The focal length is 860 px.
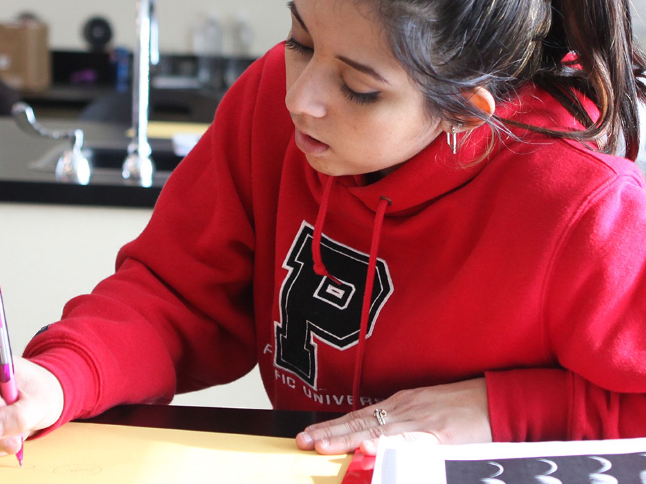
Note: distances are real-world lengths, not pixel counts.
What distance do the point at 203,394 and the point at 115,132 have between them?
2.89 ft

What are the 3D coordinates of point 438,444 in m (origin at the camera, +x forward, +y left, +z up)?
(0.74, -0.10, -0.17)

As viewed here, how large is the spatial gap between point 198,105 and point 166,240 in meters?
1.84

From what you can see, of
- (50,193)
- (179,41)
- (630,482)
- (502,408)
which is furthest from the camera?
(179,41)

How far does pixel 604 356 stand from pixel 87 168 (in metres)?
1.29

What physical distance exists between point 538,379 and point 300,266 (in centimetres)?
29

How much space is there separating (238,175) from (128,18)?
3149 mm

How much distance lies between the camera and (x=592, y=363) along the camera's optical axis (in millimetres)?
745

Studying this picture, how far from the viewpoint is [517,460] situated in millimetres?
662

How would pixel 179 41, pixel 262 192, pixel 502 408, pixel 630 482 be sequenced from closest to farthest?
1. pixel 630 482
2. pixel 502 408
3. pixel 262 192
4. pixel 179 41

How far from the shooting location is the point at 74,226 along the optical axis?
67.9 inches

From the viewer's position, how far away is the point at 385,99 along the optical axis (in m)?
0.74

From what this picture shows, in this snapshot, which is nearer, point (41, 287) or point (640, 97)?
point (640, 97)

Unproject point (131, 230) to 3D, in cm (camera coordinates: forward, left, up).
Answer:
(174, 38, 2)

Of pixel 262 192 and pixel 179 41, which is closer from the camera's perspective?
pixel 262 192

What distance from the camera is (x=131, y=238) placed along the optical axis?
1.73 metres

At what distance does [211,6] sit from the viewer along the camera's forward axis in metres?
3.89

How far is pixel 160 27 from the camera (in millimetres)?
3908

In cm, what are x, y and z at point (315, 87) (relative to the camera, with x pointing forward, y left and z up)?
(72, 1, 13)

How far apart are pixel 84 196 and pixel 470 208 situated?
106 cm

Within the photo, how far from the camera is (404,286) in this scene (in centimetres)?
88

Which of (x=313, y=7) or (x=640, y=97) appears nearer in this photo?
(x=313, y=7)

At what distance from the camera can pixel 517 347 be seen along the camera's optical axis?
82cm
